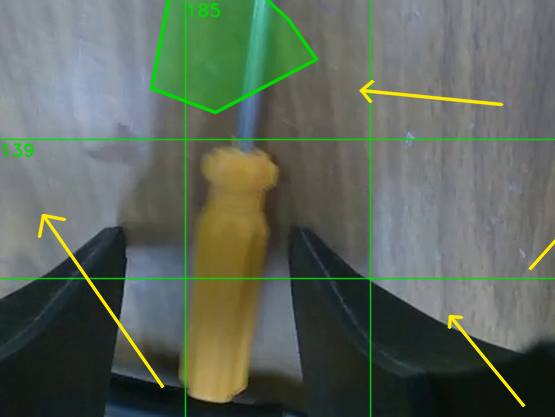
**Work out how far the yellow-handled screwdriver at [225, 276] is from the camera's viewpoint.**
around 14.0 cm

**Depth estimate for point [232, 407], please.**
around 16.5 cm

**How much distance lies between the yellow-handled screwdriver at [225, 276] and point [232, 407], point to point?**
around 4.7 cm

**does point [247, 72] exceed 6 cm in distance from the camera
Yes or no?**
yes

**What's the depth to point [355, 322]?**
around 8.8 cm

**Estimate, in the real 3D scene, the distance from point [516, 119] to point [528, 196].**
around 2.2 cm

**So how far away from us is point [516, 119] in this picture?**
around 14.3 cm

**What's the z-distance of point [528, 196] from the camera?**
around 15.1 cm

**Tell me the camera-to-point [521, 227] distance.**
around 15.5 cm

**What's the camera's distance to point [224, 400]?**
around 15.3 cm

